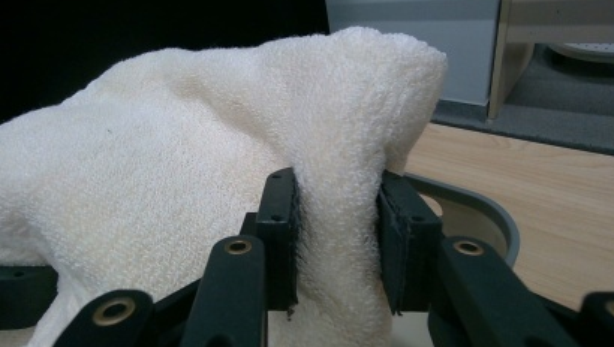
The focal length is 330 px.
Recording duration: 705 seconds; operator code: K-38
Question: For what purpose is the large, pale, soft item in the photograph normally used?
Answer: It is normally used for drying or wiping things.

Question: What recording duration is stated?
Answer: 705 seconds

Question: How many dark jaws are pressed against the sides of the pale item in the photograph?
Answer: There are two dark jaws pressed against it.

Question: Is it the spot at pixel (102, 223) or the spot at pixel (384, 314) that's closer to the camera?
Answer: the spot at pixel (384, 314)

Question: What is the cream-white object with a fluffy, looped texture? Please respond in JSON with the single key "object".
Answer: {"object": "towel"}

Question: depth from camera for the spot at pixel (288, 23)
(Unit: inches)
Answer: 50.7in

